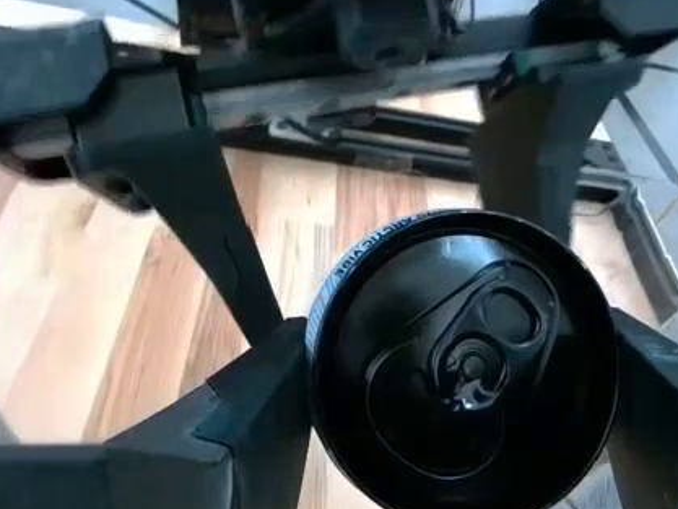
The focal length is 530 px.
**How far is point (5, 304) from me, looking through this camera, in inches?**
13

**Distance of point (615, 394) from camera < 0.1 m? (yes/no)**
Yes

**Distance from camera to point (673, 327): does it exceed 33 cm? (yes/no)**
No

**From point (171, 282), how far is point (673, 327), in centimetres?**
31

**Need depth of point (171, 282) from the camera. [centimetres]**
37

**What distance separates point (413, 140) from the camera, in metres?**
0.51

